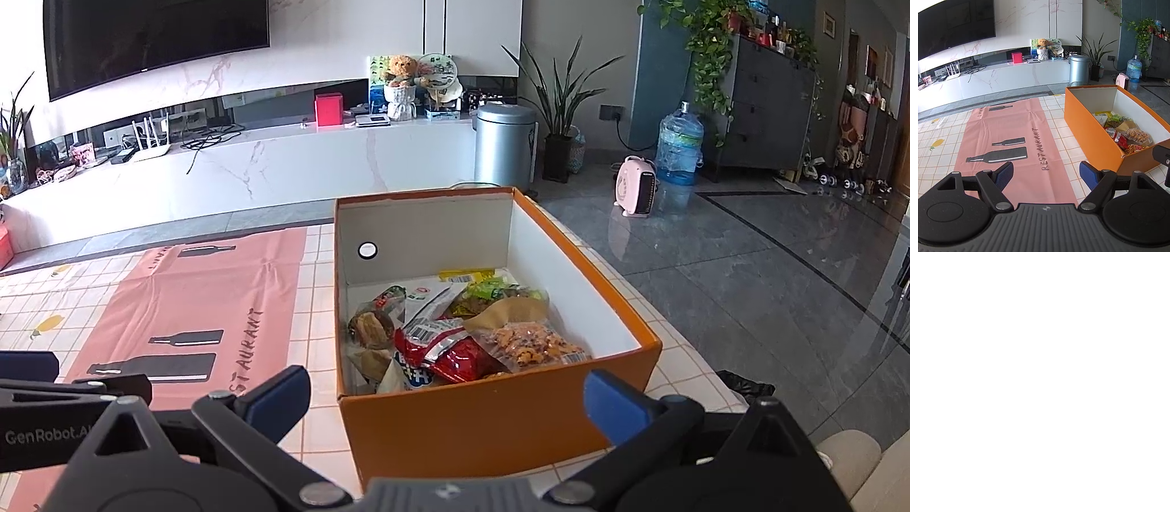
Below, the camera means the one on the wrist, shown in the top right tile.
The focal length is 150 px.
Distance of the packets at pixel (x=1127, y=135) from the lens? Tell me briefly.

Depth: 35.1 centimeters.

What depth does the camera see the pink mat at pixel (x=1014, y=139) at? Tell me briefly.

42.1 centimeters, roughly.

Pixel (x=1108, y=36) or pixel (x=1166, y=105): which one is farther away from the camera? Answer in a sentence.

That's pixel (x=1108, y=36).

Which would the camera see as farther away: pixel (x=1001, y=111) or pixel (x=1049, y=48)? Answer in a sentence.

My answer is pixel (x=1049, y=48).

